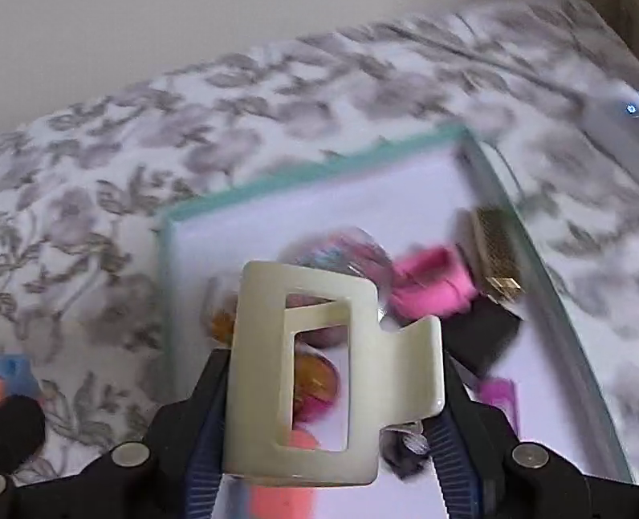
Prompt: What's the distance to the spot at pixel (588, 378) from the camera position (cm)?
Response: Roughly 23.0cm.

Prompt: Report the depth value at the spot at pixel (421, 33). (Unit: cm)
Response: The spot at pixel (421, 33) sits about 45.6cm away.

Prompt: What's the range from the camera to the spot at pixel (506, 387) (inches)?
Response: 9.9in from the camera.

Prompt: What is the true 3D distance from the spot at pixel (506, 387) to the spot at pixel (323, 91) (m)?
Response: 0.305m

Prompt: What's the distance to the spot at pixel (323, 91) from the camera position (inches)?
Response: The camera is 17.1in from the spot at pixel (323, 91).

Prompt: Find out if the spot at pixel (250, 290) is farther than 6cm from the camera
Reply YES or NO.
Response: YES

